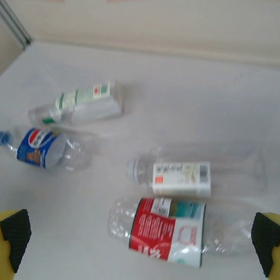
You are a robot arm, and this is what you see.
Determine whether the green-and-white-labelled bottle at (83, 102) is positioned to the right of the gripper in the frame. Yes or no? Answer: No.
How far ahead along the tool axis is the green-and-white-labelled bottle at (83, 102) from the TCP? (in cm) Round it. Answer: 35
